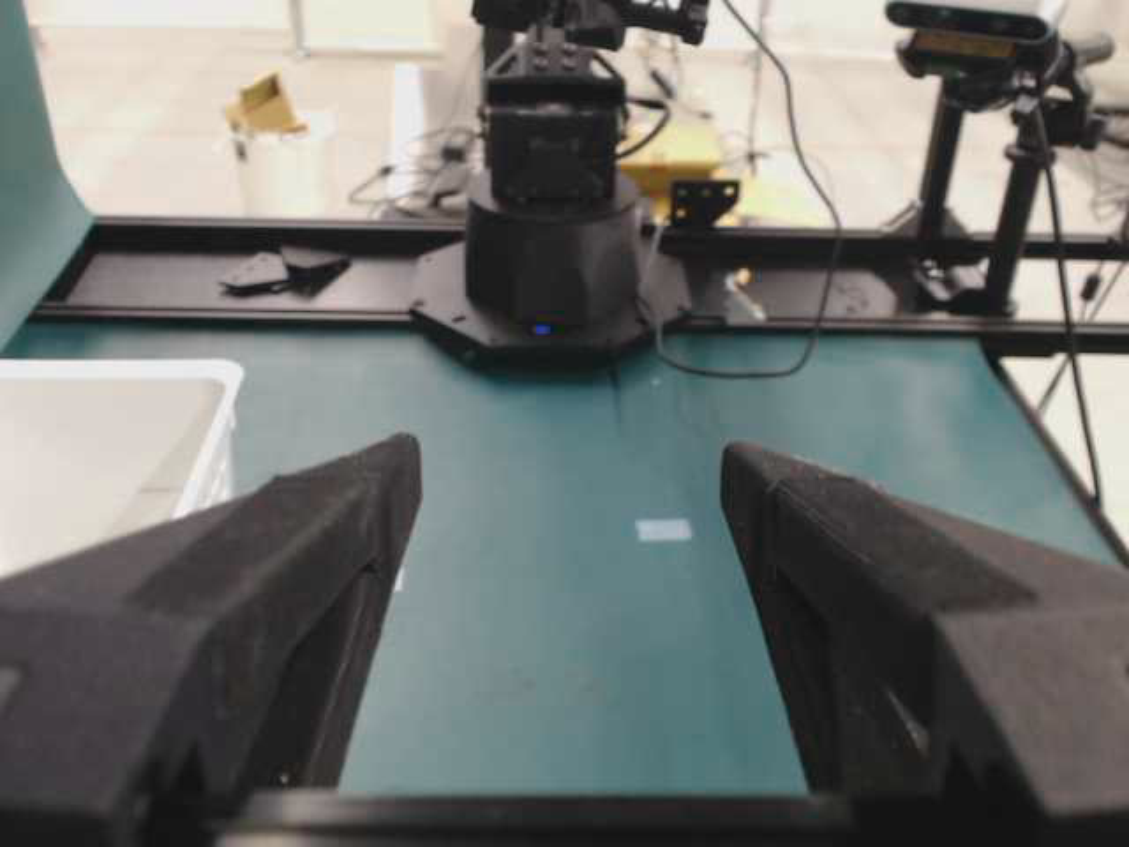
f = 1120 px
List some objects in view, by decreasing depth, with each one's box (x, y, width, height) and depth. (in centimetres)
- white plastic bin: [231, 111, 106, 108], 295.8 cm
- cardboard box: [224, 74, 83, 60], 292.1 cm
- black plastic bracket: [670, 180, 71, 49], 100.1 cm
- white sticker: [635, 519, 58, 24], 63.8 cm
- white plastic bin: [0, 360, 243, 217], 55.3 cm

